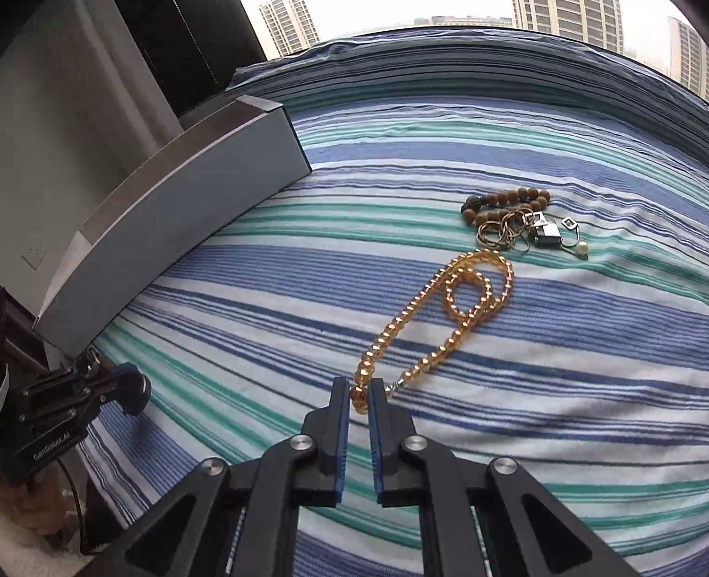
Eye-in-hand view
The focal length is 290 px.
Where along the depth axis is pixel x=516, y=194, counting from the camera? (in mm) Roughly 222 millimeters from the viewpoint.
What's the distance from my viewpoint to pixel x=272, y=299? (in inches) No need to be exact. Roughly 9 inches.
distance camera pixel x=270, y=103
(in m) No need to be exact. Roughly 0.30 meters from the viewpoint.
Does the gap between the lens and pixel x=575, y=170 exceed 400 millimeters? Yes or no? no
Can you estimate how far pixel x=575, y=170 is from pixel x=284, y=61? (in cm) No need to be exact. It comes to 64 centimeters.
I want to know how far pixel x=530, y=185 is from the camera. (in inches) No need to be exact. It's 9 inches away.
